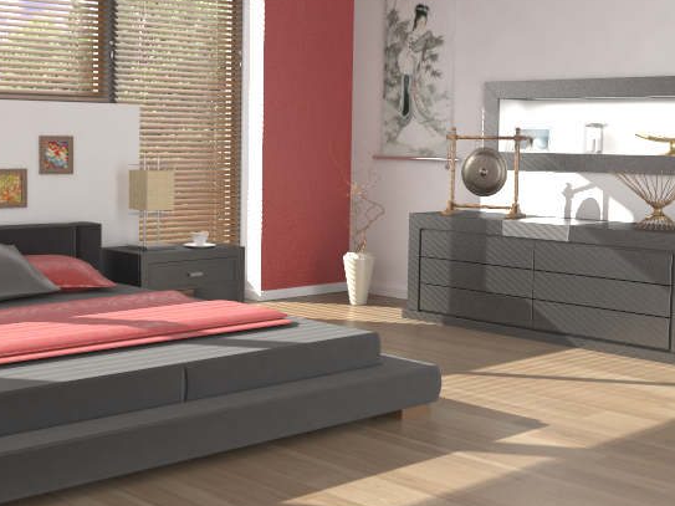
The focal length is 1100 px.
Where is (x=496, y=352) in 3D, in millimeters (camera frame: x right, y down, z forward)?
(770, 482, 5441)

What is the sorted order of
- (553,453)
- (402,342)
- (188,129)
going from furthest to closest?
(188,129) > (402,342) > (553,453)

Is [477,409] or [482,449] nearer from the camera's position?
[482,449]

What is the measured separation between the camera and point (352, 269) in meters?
6.78

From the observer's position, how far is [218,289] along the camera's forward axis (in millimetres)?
6198

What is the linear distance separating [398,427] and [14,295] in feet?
5.83

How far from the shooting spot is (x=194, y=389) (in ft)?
11.6

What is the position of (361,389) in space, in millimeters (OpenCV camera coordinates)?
(80, 476, 3874)

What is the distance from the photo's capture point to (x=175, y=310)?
4.23 metres

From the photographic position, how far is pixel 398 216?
715cm

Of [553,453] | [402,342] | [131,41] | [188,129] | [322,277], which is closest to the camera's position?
[553,453]

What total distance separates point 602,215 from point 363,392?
2698mm

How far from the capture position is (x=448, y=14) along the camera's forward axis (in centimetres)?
674

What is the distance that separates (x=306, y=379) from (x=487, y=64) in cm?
329

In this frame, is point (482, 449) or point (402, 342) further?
point (402, 342)

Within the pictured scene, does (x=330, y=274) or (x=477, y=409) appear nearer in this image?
(x=477, y=409)

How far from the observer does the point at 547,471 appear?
11.5ft

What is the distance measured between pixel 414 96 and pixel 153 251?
214cm

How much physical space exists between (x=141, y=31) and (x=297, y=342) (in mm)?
3141

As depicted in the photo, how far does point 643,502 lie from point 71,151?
3603 mm

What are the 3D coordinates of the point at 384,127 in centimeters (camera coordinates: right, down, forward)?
(30, -82, 716)

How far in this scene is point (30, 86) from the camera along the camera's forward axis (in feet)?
19.1

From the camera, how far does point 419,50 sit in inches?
272
